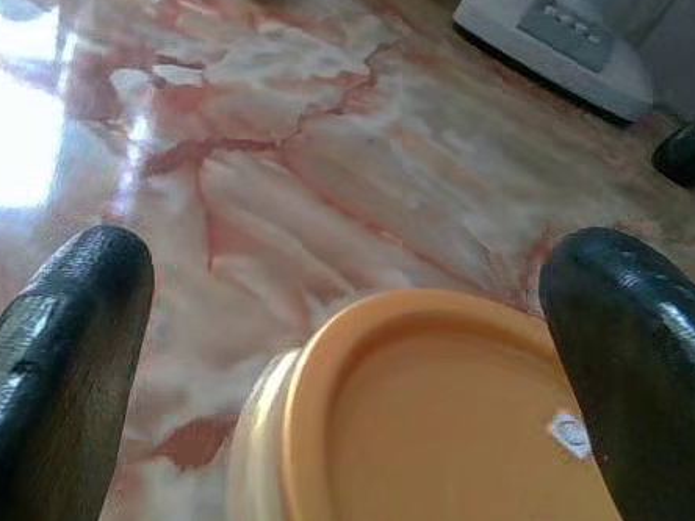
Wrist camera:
1. How far from the camera would you say point [385, 7] is? A rough figure will do.
Roughly 65 cm.
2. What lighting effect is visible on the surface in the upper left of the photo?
A bright, glaring reflection
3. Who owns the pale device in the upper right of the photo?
The photo does not show who owns the device, so this cannot be determined.
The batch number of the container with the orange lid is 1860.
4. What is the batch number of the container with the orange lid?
Batch number 1860
5. Given the lid at [475, 473] and point [496, 202], return the one closer to the camera.
The lid at [475, 473].
6. What's the as-the-crow-flies distance from the lid at [475, 473] to point [520, 180]? A rough figure will do.
Roughly 32 cm.
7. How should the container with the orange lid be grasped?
It should be gripped gently around its sides and kept upright.
